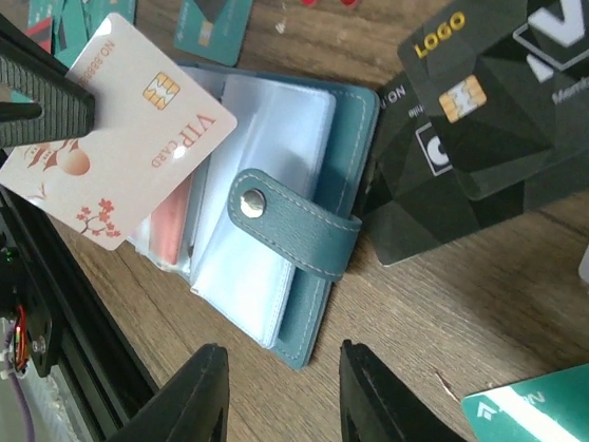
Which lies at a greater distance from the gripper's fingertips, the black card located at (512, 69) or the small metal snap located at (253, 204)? the black card
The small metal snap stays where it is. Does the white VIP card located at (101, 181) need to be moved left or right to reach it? right
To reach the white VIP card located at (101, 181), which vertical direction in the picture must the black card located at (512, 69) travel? down
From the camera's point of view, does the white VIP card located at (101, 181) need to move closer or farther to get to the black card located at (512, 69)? closer
